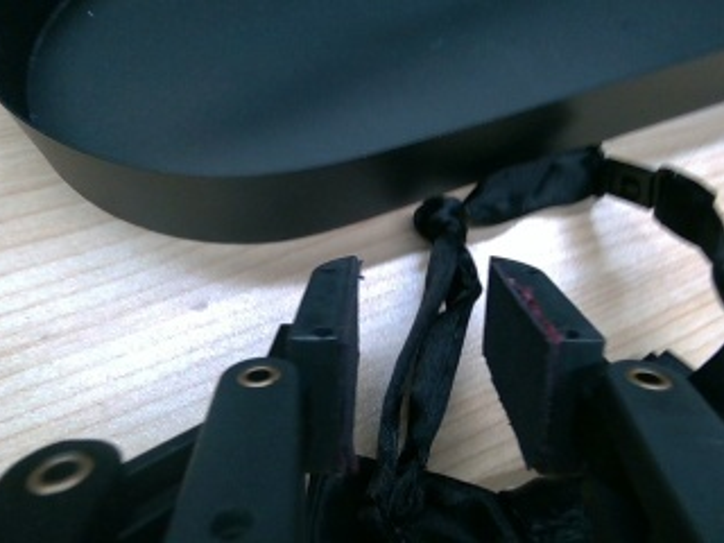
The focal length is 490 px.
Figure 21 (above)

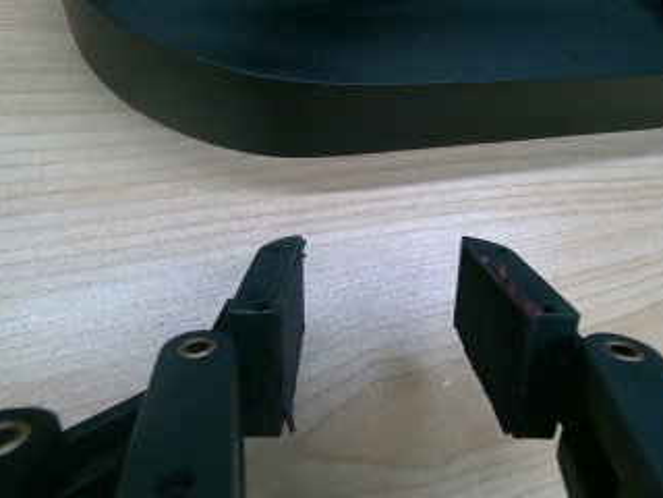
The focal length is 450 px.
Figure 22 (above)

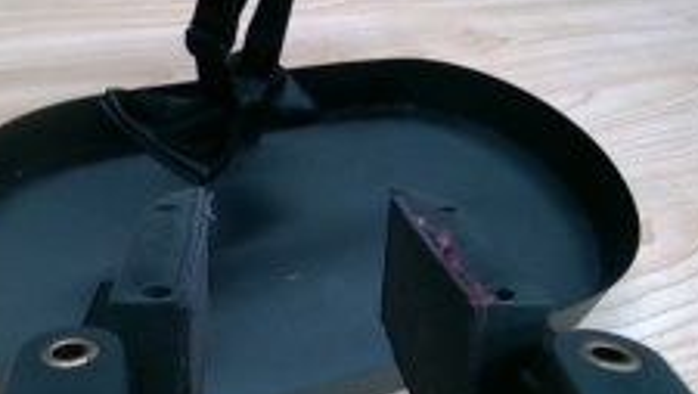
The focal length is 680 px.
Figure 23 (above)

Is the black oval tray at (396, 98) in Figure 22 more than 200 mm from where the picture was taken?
No
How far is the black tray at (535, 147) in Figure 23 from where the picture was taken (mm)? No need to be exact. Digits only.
368
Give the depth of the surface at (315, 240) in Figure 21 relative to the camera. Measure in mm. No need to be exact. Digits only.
137
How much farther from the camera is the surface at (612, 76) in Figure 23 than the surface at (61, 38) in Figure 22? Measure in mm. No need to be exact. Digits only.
311
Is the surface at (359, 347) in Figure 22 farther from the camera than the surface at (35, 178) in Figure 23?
No
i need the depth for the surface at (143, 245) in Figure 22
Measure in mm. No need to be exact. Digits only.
119
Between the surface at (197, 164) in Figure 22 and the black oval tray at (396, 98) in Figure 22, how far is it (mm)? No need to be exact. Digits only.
62
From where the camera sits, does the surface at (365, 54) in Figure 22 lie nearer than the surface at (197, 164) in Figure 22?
No
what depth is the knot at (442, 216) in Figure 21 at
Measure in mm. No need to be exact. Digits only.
123
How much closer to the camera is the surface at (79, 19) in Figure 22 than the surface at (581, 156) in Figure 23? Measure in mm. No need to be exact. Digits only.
218
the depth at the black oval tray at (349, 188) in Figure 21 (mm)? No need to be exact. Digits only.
122
